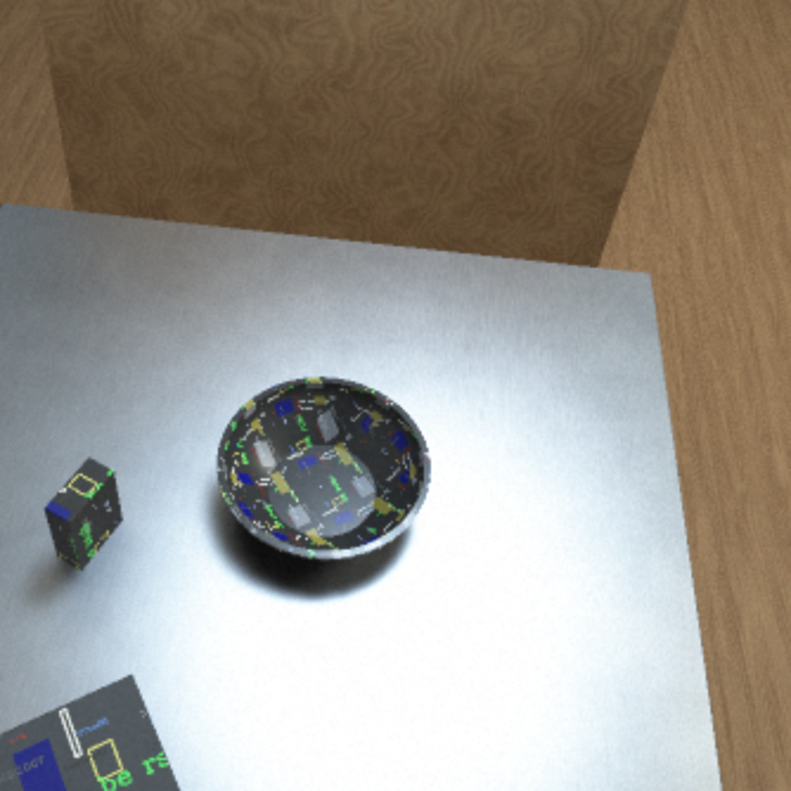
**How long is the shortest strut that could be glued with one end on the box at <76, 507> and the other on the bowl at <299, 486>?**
6.7 cm

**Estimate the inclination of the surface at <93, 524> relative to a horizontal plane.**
90°

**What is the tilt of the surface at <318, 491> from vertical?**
90°

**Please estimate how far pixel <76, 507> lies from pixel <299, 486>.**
16.4 cm

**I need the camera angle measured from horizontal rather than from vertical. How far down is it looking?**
52°

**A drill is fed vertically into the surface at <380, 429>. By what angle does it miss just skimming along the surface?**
42°

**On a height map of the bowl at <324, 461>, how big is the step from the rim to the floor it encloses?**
3.5 cm

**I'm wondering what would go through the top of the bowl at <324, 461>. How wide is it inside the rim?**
13.7 cm

